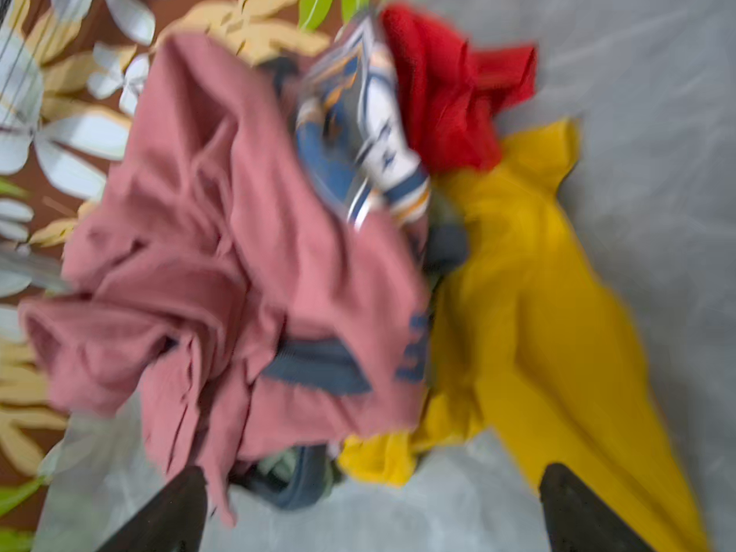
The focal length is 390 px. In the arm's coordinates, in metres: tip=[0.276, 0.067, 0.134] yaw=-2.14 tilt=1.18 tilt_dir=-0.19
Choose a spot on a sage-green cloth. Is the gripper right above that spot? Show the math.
Sage-green cloth: at (288, 468)
Where the gripper would land: (551, 503)
Gap right in the image ≈ -0.144 m
Gap up in the image ≈ 0.022 m
Image right, in the arm's axes = (cos(yaw), sin(yaw)) = (cos(-2.14), sin(-2.14)) = (-0.539, -0.842)
Image up, in the arm's axes = (-sin(yaw), cos(yaw)) = (0.842, -0.539)
Move = gap right × image right + gap up × image up = -0.144 × (-0.539, -0.842) + 0.022 × (0.842, -0.539) = (0.096, 0.109) m
Goal = tip + move = (0.276, 0.067) + (0.096, 0.109) = (0.372, 0.176) m
Length of the move = √(0.096² + 0.109²) = 0.145 m
Lined up (within 0.02 m)? 0.145 ≥ 0.02, so no
